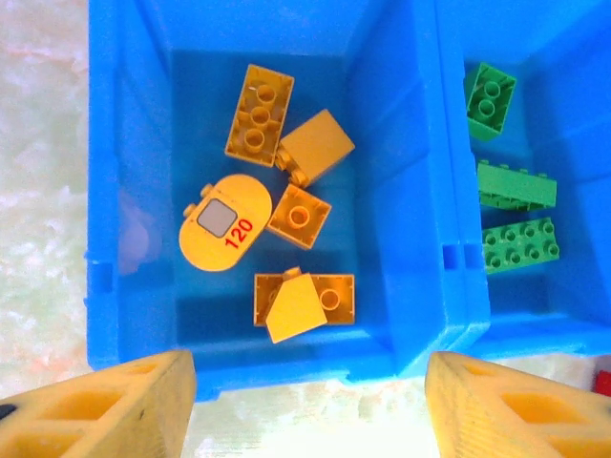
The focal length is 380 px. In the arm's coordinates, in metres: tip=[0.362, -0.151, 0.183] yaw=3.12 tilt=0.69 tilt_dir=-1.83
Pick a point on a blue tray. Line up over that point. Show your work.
Blue tray: at (401, 191)
Going straight down, the gripper lands at: (272, 314)
Error right in the picture ≈ 0.063 m
Error up in the picture ≈ 0.064 m
Picture right, in the arm's axes = (cos(yaw), sin(yaw)) = (cos(3.12), sin(3.12)) = (-1.000, 0.022)
Picture up, in the arm's axes = (-sin(yaw), cos(yaw)) = (-0.022, -1.000)
Move = error right × picture right + error up × picture up = 0.063 × (-1.000, 0.022) + 0.064 × (-0.022, -1.000) = (-0.064, -0.063) m
New position = tip + move = (0.362, -0.151) + (-0.064, -0.063) = (0.298, -0.214) m
Distance to move = √((-0.064)² + (-0.063)²) = 0.090 m
Lined up to begin with (within 0.02 m)? 0.090 ≥ 0.02, so no
